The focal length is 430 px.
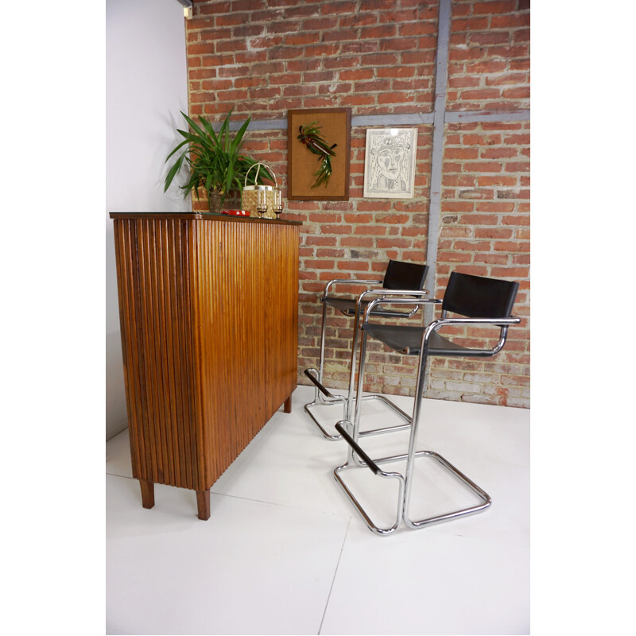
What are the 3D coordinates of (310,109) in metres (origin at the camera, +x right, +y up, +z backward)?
(-0.05, 1.48, -3.02)

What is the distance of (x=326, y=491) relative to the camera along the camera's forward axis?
202cm

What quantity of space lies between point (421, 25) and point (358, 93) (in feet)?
1.83

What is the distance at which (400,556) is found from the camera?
1.62 metres

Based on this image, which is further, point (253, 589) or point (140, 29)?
point (140, 29)

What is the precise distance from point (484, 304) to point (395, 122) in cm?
160

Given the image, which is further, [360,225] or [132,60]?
[360,225]

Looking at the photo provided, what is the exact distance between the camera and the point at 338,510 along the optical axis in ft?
6.18

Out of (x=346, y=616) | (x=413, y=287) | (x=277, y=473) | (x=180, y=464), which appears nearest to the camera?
(x=346, y=616)

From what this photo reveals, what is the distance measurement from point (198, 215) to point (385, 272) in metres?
1.88

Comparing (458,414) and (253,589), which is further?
(458,414)

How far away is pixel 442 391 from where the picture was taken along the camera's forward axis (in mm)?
3170

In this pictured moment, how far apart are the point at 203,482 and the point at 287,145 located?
7.84 ft

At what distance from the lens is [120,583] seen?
1.47 meters

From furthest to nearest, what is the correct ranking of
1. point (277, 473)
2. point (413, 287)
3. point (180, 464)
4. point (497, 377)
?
point (497, 377)
point (413, 287)
point (277, 473)
point (180, 464)

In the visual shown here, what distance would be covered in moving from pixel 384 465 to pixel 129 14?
2.94 m

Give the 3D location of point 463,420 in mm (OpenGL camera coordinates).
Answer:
(965, -679, -2840)

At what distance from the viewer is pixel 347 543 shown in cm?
169

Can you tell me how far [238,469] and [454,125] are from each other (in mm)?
2533

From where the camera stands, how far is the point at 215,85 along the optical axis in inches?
125

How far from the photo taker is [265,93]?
3.10 m

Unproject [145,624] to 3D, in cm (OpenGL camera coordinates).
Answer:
(-53, -95, -132)

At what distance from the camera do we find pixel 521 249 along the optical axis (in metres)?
2.90
